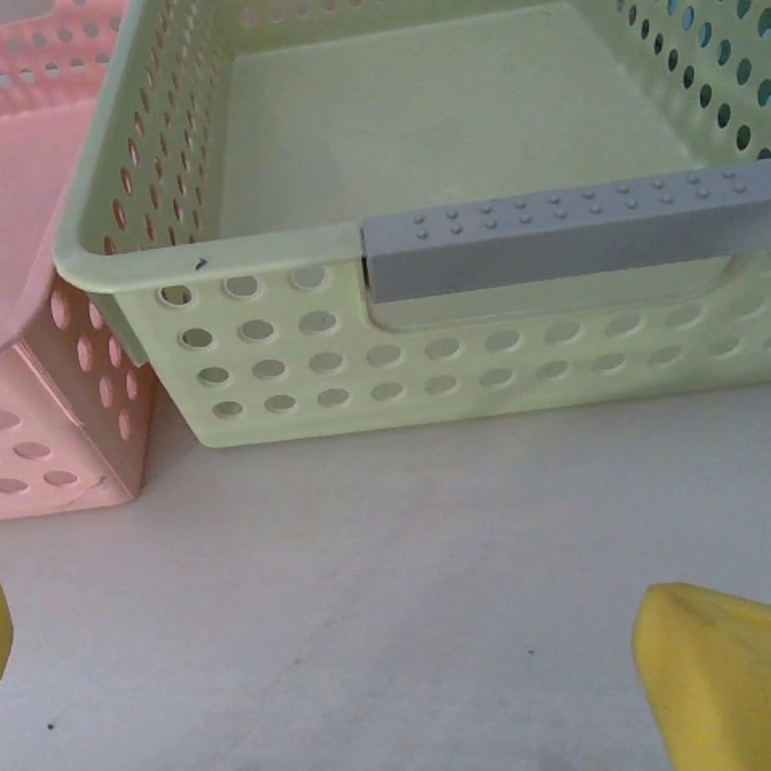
Q1. To slide the grey handle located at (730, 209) toward the centre of the photo, which side of it should I push, right or left?
A1. right

Q2. Is the pale green basket located at (259, 127) neither right of the centre nor in the exact middle of the photo?
A2. yes

Q3. With the gripper at the image centre, which of its sides is more likely to bump the pale green basket located at (259, 127), right or left?
A3. left

